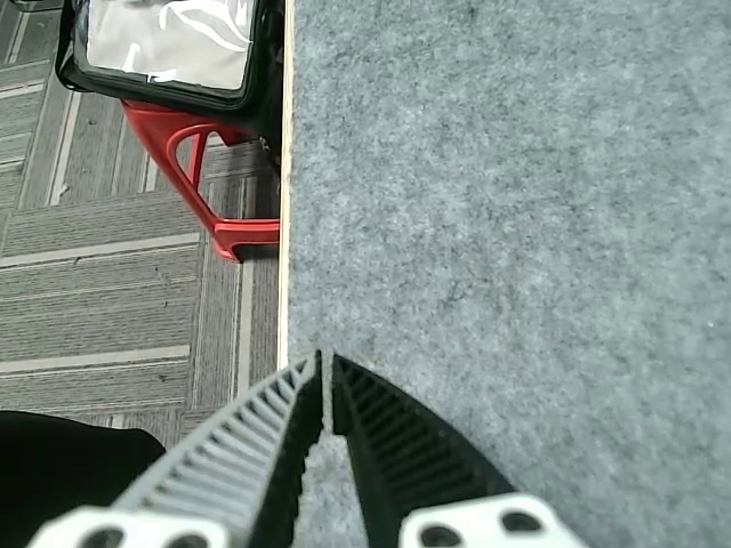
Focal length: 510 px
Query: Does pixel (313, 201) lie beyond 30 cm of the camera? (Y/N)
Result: N
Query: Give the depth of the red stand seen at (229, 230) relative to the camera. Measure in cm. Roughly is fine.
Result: Approximately 121 cm.
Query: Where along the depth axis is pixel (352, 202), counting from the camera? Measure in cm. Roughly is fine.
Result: About 19 cm from the camera.
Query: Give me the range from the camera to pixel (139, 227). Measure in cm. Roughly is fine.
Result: Around 139 cm.
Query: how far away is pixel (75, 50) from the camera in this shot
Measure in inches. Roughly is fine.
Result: Maybe 29 in.
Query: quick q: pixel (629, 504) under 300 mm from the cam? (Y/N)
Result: Y
